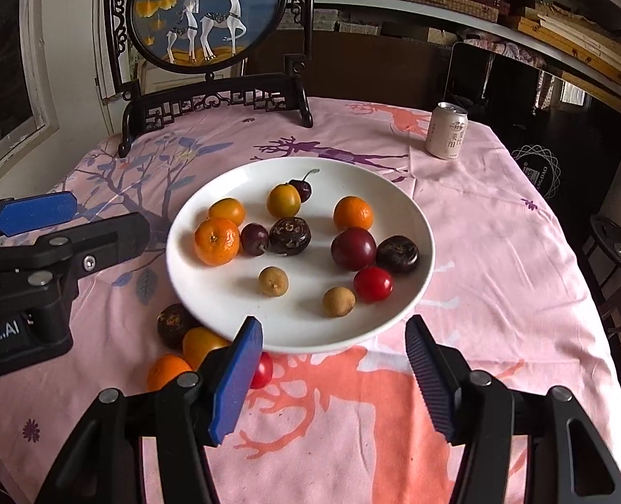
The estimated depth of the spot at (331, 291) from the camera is 23.0 centimeters.
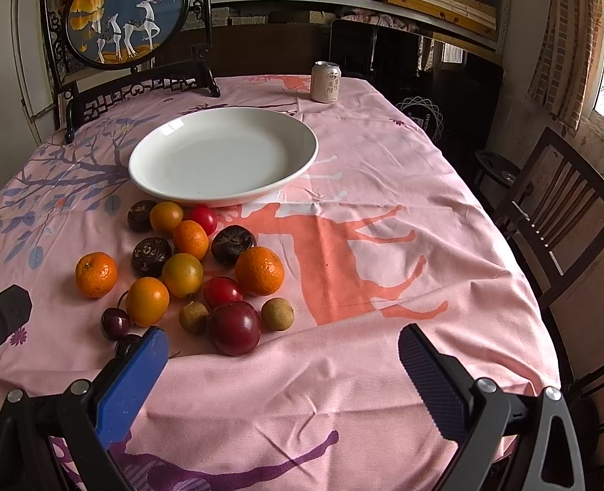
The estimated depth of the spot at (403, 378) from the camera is 17.6 centimeters.
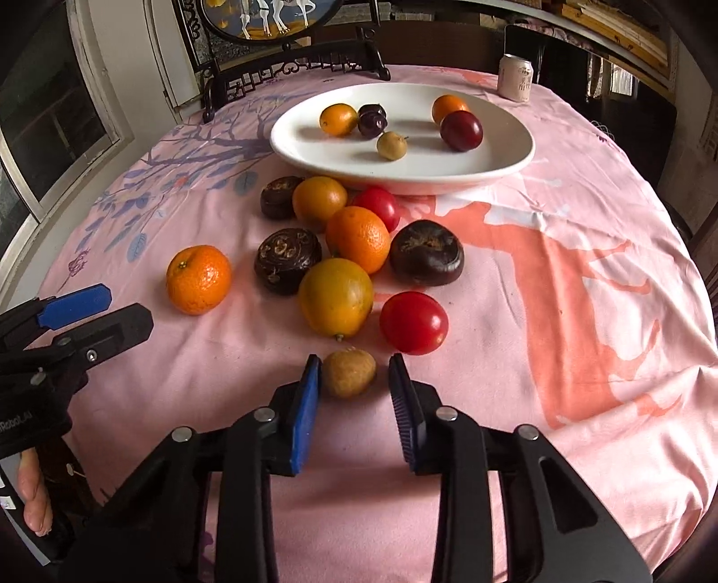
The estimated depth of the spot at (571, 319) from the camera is 12.5 centimeters.
